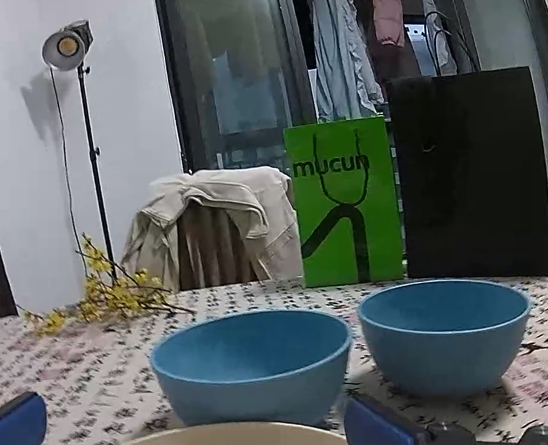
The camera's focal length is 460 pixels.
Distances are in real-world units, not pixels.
Report the point-to-point distance between the spot at x=488, y=90 and the spot at x=446, y=71. 2618 millimeters
Report the point-to-point distance between the spot at x=120, y=300 and the spot at x=253, y=108. 1817 millimeters
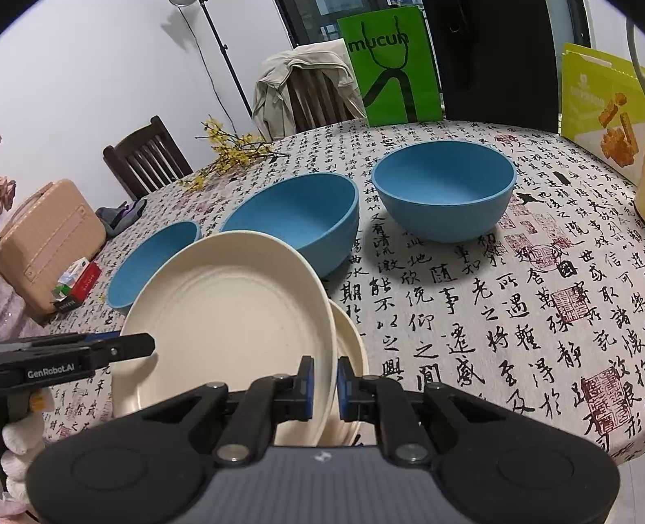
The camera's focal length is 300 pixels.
Report the point-to-point distance between the spot at x=245, y=94 and the spot at x=156, y=396. 1949 millimeters
Report the point-to-point distance between the spot at x=337, y=162 and the spot at x=265, y=278. 411 millimeters
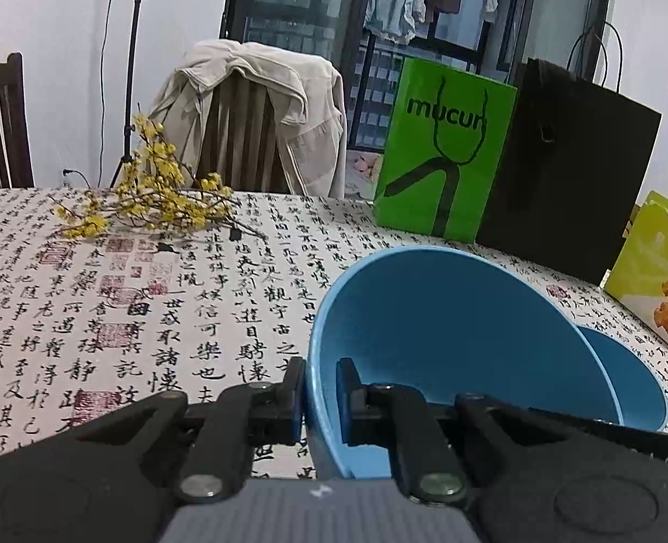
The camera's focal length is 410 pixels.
Report the point-to-point distance between the spot at x=543, y=90 and the spot at x=309, y=58. 849 millimeters
Report the point-to-point distance between the spot at x=436, y=476 and the spot at x=6, y=235. 610 millimeters
